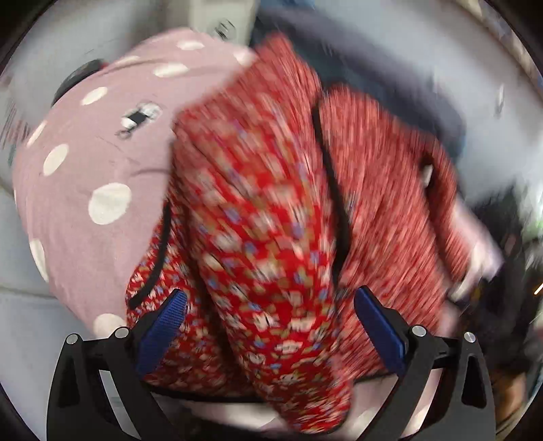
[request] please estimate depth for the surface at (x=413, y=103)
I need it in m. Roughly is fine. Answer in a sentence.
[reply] The surface at (x=413, y=103) lies at roughly 0.64 m from the camera.
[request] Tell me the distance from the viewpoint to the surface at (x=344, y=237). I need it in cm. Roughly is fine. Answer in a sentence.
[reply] Measured from the camera, the surface at (x=344, y=237) is 26 cm away.
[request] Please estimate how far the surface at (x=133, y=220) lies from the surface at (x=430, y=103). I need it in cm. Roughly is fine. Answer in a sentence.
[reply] Measured in 3D, the distance from the surface at (x=133, y=220) to the surface at (x=430, y=103) is 116 cm.
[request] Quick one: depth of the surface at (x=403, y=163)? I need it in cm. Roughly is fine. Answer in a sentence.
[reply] Seen from the camera, the surface at (x=403, y=163) lies at a depth of 36 cm.
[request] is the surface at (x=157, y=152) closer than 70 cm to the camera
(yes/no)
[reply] yes
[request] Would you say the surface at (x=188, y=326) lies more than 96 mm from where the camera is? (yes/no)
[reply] yes
